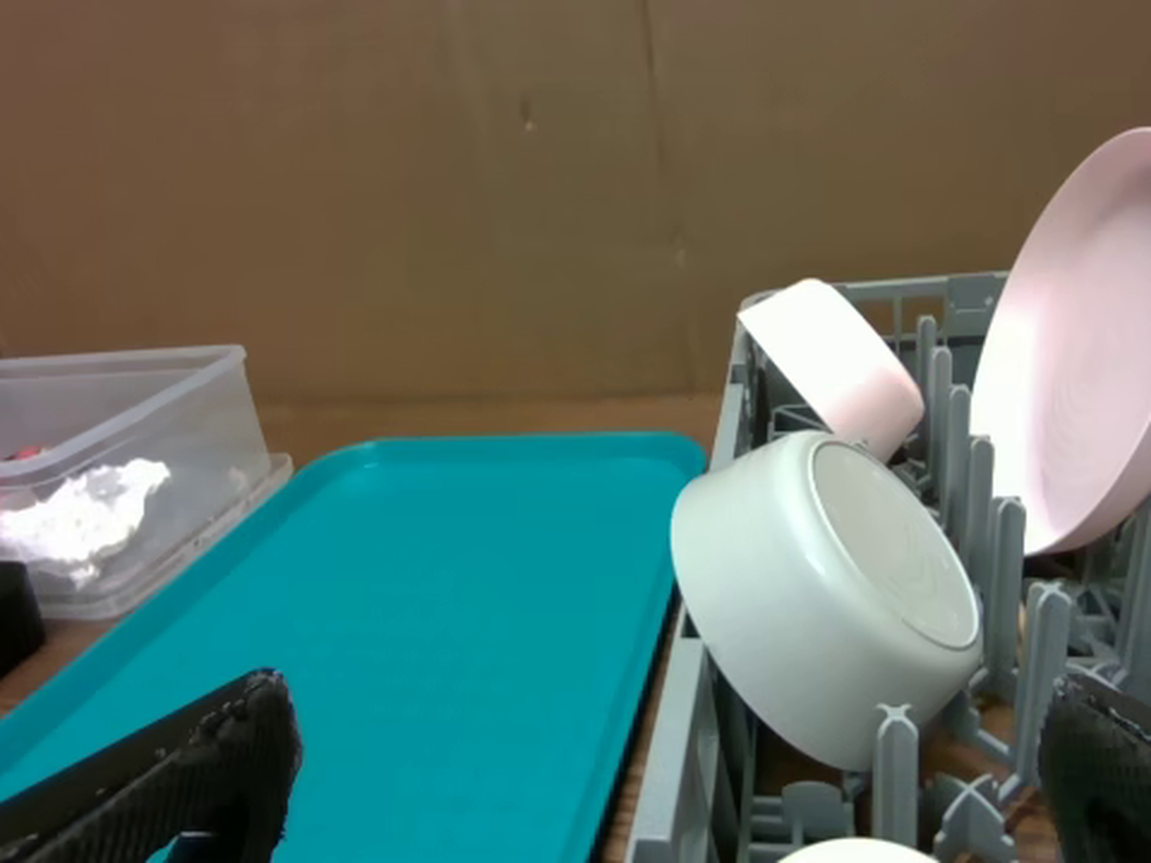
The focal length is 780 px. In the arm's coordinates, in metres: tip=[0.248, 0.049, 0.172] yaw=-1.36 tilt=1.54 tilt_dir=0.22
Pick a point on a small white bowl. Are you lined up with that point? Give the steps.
Small white bowl: at (828, 598)
Going straight down, the gripper lands: below the picture
Offset right in the picture ≈ 0.037 m
Offset up in the picture ≈ 0.109 m
Picture right, in the arm's axes = (cos(yaw), sin(yaw)) = (cos(-1.36), sin(-1.36)) = (0.209, -0.978)
Picture up, in the arm's axes = (-sin(yaw), cos(yaw)) = (0.978, 0.209)
Move = offset right × picture right + offset up × picture up = 0.037 × (0.209, -0.978) + 0.109 × (0.978, 0.209) = (0.114, -0.013) m
New position = tip + move = (0.248, 0.049) + (0.114, -0.013) = (0.362, 0.036) m
Length of the move = √(0.114² + (-0.013)²) = 0.115 m
Lined up (within 0.02 m)? 0.115 ≥ 0.02, so no
